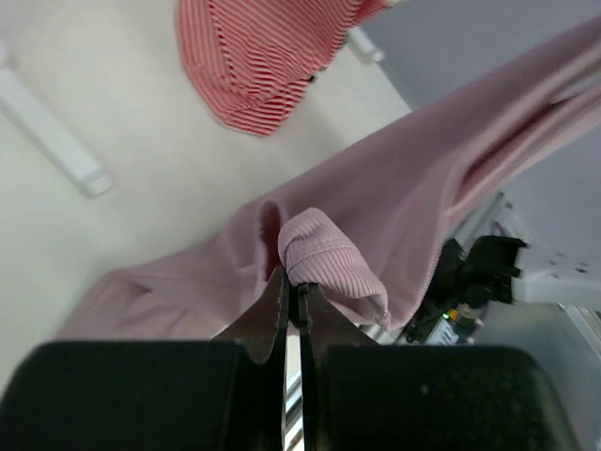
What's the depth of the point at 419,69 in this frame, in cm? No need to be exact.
73 cm.
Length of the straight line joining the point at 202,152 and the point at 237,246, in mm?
135 mm.
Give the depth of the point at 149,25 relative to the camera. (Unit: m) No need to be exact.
0.49 m.
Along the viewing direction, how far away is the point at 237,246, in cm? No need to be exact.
44 cm.
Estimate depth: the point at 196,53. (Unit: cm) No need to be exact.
51 cm.
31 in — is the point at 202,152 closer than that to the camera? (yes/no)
Yes.
